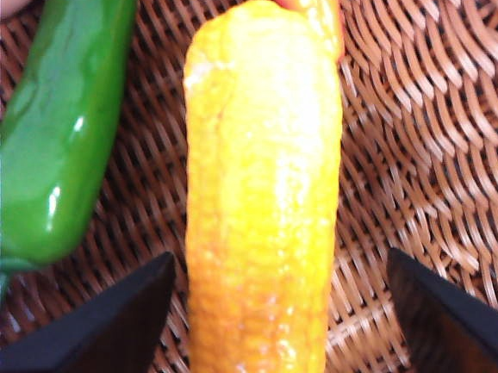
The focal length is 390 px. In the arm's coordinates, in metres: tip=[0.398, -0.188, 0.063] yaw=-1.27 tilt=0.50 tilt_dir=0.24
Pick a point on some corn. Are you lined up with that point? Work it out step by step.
Corn: pixel (263, 193)
Where the gripper would land: (285, 260)
Gap right in the picture ≈ -0.005 m
Gap up in the picture ≈ 0.019 m
Picture right, in the arm's axes = (cos(yaw), sin(yaw)) = (cos(-1.27), sin(-1.27)) = (0.296, -0.955)
Picture up, in the arm's axes = (-sin(yaw), cos(yaw)) = (0.955, 0.296)
Move = gap right × picture right + gap up × picture up = -0.005 × (0.296, -0.955) + 0.019 × (0.955, 0.296) = (0.017, 0.010) m
Target = tip + move = (0.398, -0.188) + (0.017, 0.010) = (0.415, -0.178) m
Length of the move = √(0.017² + 0.010²) = 0.01972 m
Lined up (within 0.02 m)? 0.01972 < 0.02, so yes
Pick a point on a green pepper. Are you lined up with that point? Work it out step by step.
Green pepper: pixel (59, 132)
Where the gripper would land: (285, 260)
Gap right in the picture ≈ -0.066 m
Gap up in the picture ≈ 0.039 m
Picture right, in the arm's axes = (cos(yaw), sin(yaw)) = (cos(-1.27), sin(-1.27)) = (0.296, -0.955)
Picture up, in the arm's axes = (-sin(yaw), cos(yaw)) = (0.955, 0.296)
Move = gap right × picture right + gap up × picture up = -0.066 × (0.296, -0.955) + 0.039 × (0.955, 0.296) = (0.018, 0.075) m
Target = tip + move = (0.398, -0.188) + (0.018, 0.075) = (0.416, -0.113) m
Length of the move = √(0.018² + 0.075²) = 0.077 m
Lined up (within 0.02 m)? 0.077 ≥ 0.02, so no
